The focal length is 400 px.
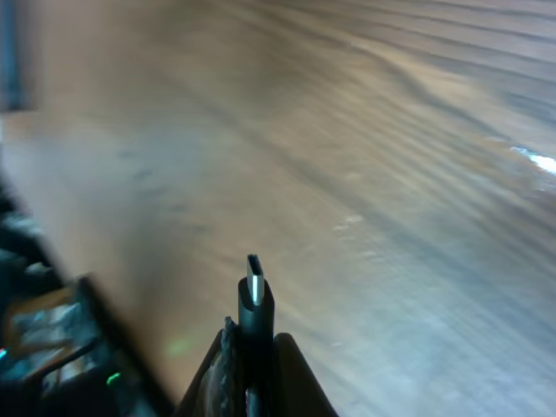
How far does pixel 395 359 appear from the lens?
0.710 feet

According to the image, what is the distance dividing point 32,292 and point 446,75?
203.6 cm

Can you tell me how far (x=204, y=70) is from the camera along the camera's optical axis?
282mm

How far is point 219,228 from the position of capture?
0.987 ft

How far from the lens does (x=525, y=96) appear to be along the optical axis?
0.156 metres

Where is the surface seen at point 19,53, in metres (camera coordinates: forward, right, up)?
(0.546, -0.362, 0.216)

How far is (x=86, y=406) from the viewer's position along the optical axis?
0.379 meters

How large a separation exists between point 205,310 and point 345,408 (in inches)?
5.45

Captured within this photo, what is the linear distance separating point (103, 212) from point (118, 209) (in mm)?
40

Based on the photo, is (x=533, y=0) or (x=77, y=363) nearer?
(x=533, y=0)

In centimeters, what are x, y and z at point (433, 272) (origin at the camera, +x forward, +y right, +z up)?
(19.3, 7.4, -3.0)

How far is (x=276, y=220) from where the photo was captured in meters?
0.259

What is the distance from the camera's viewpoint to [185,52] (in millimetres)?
293

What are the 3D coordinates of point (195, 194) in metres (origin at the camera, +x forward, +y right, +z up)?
(0.315, -0.065, 0.011)

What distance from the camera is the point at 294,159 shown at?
24.0 cm

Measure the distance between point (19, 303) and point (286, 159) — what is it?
193.7 centimetres

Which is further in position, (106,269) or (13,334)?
(13,334)

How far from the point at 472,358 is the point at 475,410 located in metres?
0.026

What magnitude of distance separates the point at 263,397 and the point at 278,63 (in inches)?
7.81

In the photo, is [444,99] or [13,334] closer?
[444,99]

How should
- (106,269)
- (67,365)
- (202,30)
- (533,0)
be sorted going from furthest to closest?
(106,269), (67,365), (202,30), (533,0)

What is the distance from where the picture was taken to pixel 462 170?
0.579ft

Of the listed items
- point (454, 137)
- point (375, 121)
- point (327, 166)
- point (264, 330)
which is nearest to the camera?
point (264, 330)
